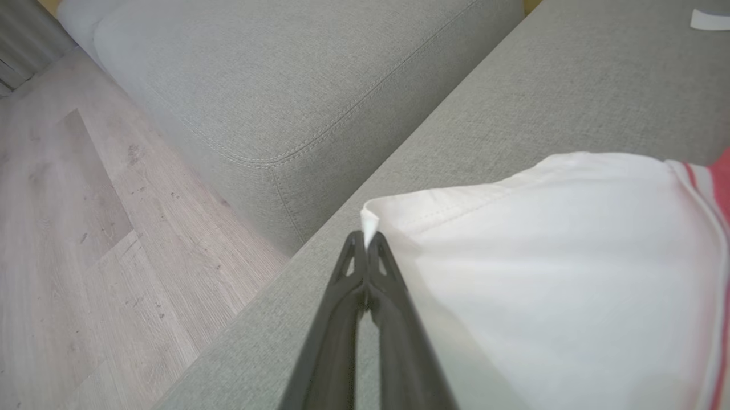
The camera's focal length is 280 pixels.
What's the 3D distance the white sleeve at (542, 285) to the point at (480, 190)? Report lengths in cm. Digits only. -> 6.0
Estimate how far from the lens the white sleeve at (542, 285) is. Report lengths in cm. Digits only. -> 13.5
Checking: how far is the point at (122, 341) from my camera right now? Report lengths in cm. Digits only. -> 60.3
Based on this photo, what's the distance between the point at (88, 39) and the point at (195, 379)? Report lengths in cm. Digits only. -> 134.0
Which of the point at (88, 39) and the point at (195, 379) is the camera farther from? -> point at (88, 39)
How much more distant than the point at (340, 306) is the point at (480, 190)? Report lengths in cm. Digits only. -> 9.2
